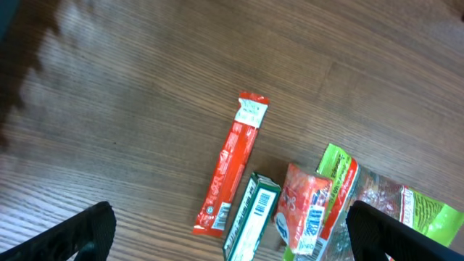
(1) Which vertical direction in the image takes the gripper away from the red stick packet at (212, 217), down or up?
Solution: Up.
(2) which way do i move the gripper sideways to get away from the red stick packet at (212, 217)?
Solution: Right.
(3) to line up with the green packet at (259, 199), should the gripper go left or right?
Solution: Right.
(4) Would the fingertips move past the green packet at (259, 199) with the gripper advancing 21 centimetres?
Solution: Yes.
